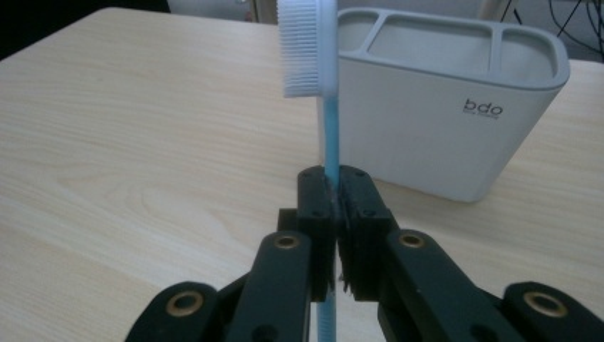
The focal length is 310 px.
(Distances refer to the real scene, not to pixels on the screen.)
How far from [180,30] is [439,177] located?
447mm

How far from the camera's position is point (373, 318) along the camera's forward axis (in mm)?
196

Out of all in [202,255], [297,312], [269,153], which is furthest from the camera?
[269,153]

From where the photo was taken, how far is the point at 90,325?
206 millimetres

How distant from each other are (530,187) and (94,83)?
0.498m

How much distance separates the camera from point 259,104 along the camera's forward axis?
349 millimetres

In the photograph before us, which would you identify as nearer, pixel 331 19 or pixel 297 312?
pixel 297 312

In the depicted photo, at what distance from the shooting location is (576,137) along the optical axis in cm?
29.2

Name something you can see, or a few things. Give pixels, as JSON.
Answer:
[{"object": "light-blue toothbrush", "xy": [325, 116]}]

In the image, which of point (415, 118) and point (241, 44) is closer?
point (415, 118)

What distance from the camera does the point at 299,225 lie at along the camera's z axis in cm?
7.9

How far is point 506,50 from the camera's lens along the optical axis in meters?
0.212

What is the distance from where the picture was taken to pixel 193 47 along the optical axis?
1.457ft

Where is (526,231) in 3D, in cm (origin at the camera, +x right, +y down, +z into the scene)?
(16.9, 4.5, 22.9)

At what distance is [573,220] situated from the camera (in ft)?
0.769

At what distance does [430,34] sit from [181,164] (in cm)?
24.2

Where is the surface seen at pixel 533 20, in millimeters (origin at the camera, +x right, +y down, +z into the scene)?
(1258, -818, 1657)
